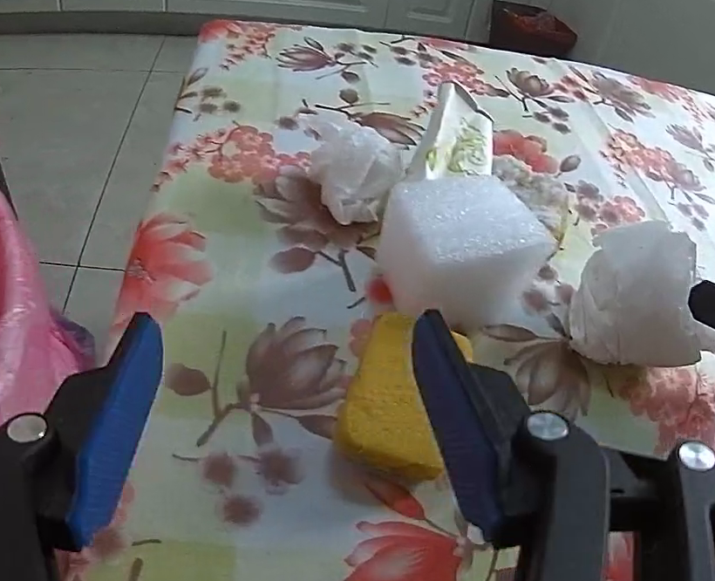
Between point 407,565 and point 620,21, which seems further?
point 620,21

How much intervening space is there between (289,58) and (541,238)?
29.3 centimetres

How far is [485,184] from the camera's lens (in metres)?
0.263

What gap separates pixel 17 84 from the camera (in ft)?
4.272

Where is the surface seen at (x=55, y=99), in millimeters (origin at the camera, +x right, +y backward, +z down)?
(-855, -1282, -519)

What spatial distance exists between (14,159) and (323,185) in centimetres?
119.0

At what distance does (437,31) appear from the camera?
1.665 metres

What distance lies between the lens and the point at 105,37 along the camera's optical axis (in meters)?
1.527

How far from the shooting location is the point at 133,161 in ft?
3.892

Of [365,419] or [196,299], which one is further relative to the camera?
[196,299]

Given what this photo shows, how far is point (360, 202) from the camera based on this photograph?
295 millimetres

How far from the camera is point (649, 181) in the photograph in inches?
16.12

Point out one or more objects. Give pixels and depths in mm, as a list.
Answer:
- yellow sponge (383, 420): 210 mm
- crumpled tissue (357, 172): 289 mm

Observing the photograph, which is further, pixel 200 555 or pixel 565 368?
pixel 565 368

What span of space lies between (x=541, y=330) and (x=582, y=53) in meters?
1.538

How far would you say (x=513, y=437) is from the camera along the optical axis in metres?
0.083

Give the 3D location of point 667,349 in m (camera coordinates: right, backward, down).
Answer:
(0.165, -0.253, 0.038)

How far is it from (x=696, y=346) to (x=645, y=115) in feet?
1.121
